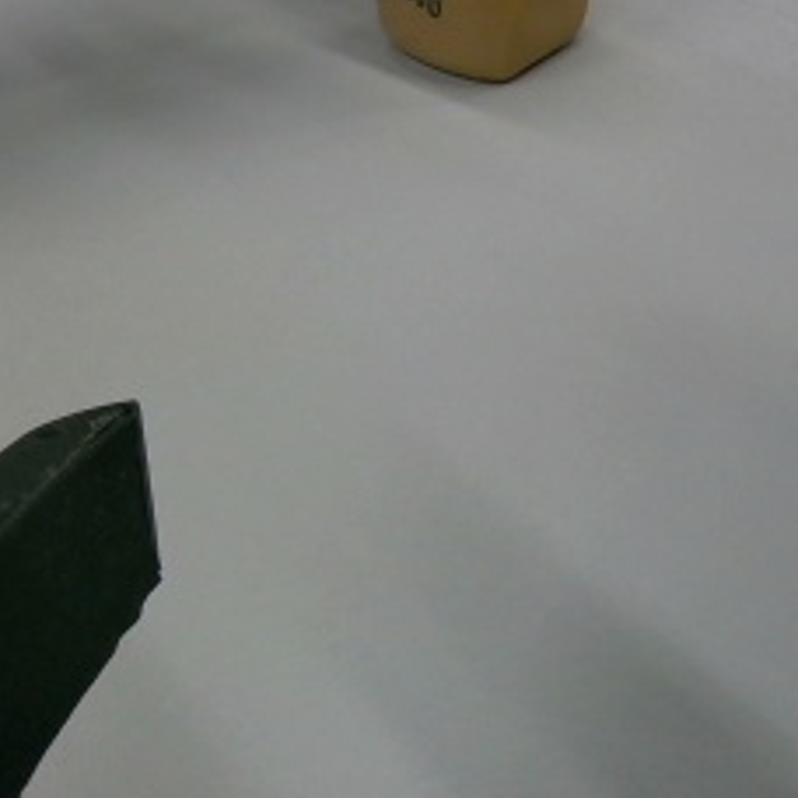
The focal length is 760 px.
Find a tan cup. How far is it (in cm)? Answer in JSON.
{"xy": [481, 15], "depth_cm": 26.5}
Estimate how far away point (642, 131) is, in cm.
25.6
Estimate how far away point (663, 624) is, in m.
0.15
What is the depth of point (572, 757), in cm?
13.2
